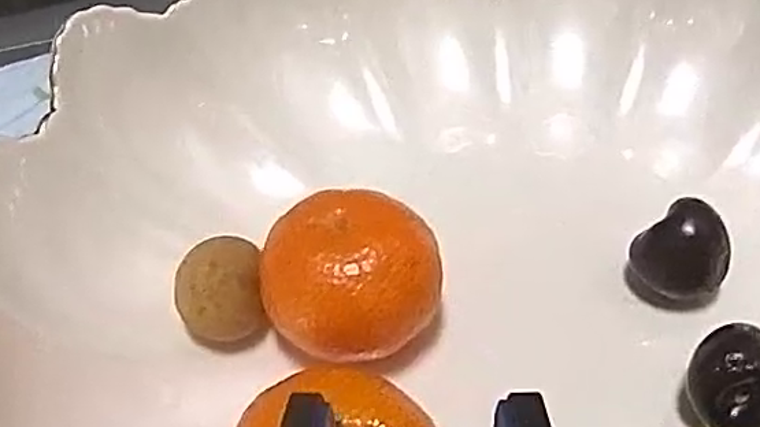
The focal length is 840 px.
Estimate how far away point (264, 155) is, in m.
0.259
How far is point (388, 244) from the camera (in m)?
0.203
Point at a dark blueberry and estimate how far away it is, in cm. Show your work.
Location: (678, 259)
Edge pixels: (644, 297), (720, 220)
Size in the image = sqrt((720 - 644)^2 + (297 - 220)^2) = 108 px
Physical size ≈ 2.9 cm
Distance = focal length * physical size / size in the image = 840 * 2.9 / 108 = 22.6 cm
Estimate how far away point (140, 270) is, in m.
0.221
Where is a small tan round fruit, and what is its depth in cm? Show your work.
Location: (214, 285)
Edge pixels: (212, 237), (225, 345)
Size in the image = sqrt((225 - 212)^2 + (345 - 237)^2) = 109 px
Physical size ≈ 2.8 cm
Distance = focal length * physical size / size in the image = 840 * 2.8 / 109 = 21.6 cm
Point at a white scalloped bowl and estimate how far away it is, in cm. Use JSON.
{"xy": [556, 69], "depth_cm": 28.1}
